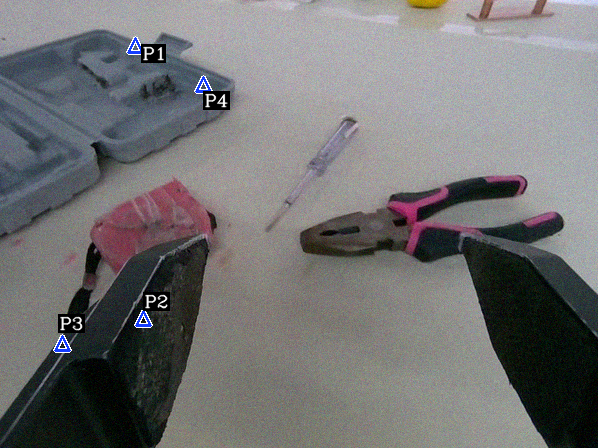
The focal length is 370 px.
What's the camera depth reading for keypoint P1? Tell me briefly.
About 34.1 centimeters.
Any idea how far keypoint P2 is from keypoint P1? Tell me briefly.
They're about 36.3 centimeters apart.
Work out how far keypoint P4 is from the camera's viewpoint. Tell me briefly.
Keypoint P4 sits about 31.6 centimeters away.
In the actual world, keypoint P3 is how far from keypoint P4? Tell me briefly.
Looks like 30.1 centimeters.
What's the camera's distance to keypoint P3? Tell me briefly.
5.5 centimeters.
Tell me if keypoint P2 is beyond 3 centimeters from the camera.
yes
